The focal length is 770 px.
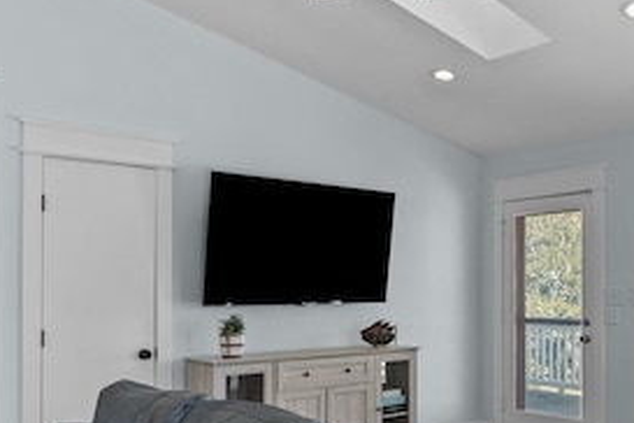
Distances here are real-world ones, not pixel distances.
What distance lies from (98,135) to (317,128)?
1513 mm

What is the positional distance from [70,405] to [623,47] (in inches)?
143

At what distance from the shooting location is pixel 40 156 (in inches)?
177

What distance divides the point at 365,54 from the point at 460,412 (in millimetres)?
2998

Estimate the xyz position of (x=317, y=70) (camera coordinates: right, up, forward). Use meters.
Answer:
(0.03, 0.94, 5.40)

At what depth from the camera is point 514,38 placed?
4532mm

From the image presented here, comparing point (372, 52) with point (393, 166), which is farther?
point (393, 166)

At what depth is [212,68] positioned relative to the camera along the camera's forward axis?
16.9 ft

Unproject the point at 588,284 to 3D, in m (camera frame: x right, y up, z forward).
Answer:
(1.99, -0.53, 5.41)

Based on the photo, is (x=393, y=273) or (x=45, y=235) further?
(x=393, y=273)

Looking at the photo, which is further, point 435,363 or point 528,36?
point 435,363

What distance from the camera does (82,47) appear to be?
15.4ft

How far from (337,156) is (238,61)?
3.08 feet

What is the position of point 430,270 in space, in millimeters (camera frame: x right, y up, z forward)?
(910, -470, 6030)

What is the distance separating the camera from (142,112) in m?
4.85

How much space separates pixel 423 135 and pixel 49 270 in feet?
9.58

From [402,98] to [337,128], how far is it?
51 centimetres

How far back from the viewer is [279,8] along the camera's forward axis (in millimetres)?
4637

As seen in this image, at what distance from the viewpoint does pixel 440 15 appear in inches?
176

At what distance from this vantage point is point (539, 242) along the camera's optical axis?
19.3 ft

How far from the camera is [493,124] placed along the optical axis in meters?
5.63
